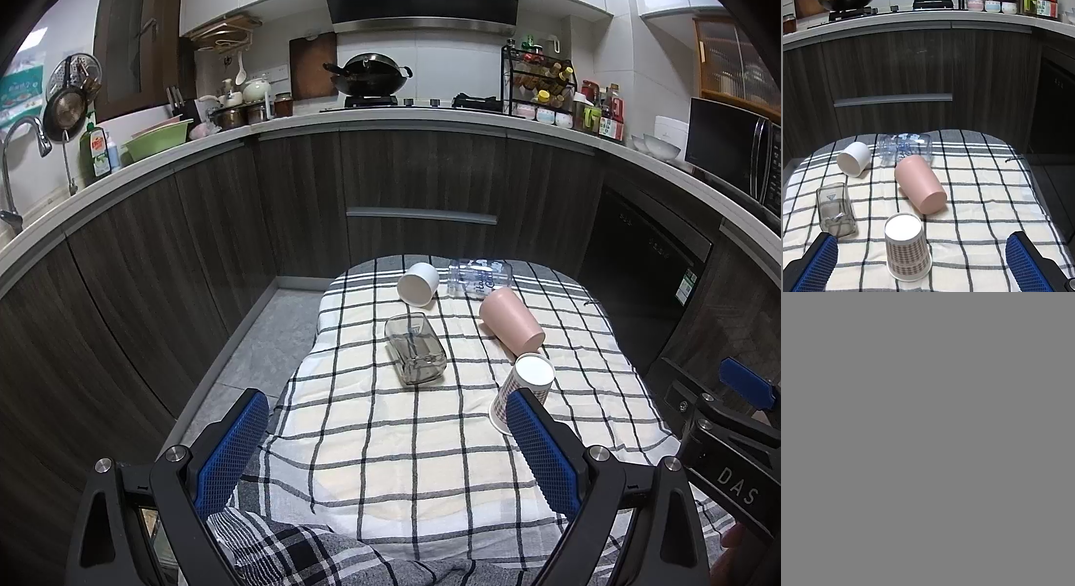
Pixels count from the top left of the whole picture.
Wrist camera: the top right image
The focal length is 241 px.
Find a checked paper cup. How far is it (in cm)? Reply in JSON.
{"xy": [908, 248], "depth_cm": 30.8}
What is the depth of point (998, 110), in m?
1.114
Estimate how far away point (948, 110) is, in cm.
113.8
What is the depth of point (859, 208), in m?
0.481
